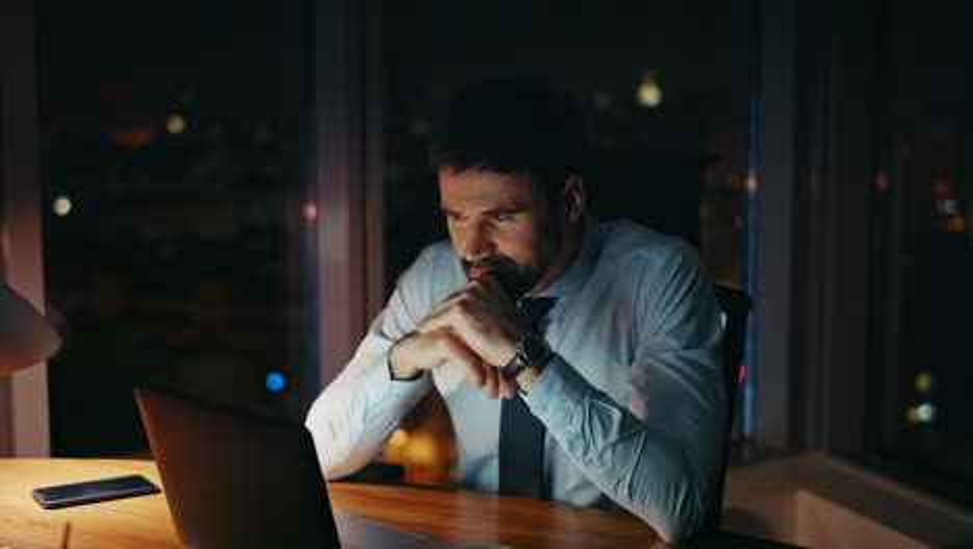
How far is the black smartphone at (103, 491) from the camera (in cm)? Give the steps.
Edge pixels: (33, 500), (154, 483)
Actual size across the line of sight: about 20.6 cm
Size in the image = sqrt((154 - 33)^2 + (500 - 483)^2) = 122 px
Focal length: about 970 px
Depth = focal length * actual size / size in the image = 970 * 20.6 / 122 = 163.8 cm
